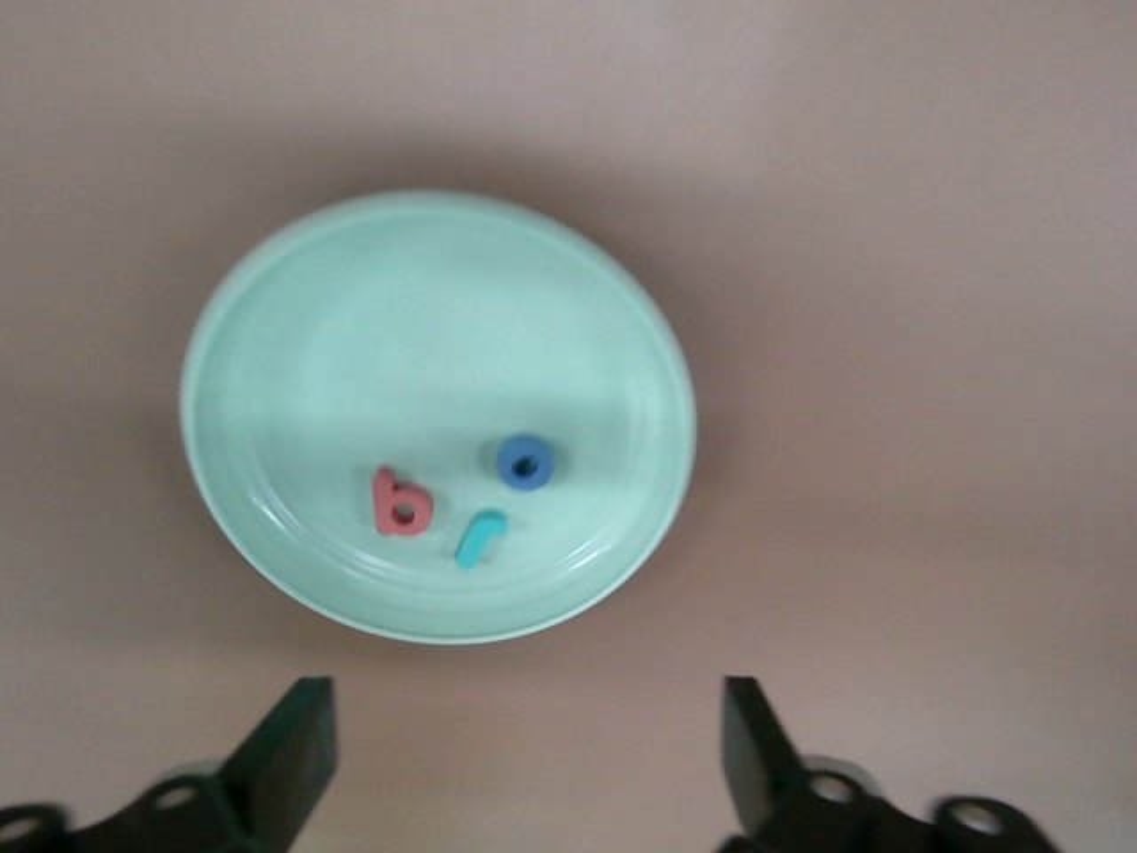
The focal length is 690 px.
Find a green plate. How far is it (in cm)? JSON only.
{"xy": [409, 329], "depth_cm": 27.7}
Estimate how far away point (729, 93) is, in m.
0.251
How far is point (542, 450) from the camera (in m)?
0.302
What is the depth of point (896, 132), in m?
0.261
